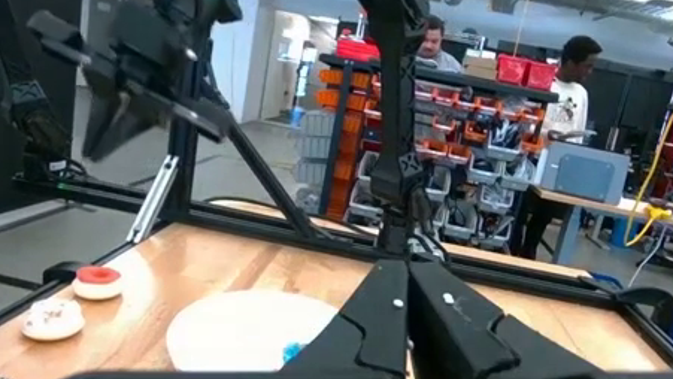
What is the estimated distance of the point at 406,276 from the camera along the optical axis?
91 millimetres

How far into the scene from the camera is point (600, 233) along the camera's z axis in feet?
11.590

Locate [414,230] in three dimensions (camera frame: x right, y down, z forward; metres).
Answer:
(0.123, 0.065, 0.763)

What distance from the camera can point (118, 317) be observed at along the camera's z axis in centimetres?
49.7

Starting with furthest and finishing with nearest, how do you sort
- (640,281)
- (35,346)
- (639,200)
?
(640,281) → (639,200) → (35,346)

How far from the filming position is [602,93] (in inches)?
161.45

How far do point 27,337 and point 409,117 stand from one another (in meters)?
0.524

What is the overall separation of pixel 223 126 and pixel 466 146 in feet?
6.145

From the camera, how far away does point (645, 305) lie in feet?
2.350

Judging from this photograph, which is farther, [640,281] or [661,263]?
[661,263]

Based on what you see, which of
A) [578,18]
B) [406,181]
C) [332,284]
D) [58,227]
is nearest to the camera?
[332,284]

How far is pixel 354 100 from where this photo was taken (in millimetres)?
2611

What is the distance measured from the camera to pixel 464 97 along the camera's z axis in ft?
7.175

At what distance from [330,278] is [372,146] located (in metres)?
1.999

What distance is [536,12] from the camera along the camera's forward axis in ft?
14.884

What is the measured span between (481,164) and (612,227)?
1886mm

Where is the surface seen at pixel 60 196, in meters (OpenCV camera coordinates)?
(-0.459, 0.011, 0.825)

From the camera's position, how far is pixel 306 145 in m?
2.741

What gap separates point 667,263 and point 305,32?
356.3 centimetres

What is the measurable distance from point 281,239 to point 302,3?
13.425 ft

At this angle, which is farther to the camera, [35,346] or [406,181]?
[406,181]

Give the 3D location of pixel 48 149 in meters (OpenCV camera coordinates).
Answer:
(-0.465, -0.064, 0.800)

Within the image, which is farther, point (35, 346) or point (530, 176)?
point (530, 176)
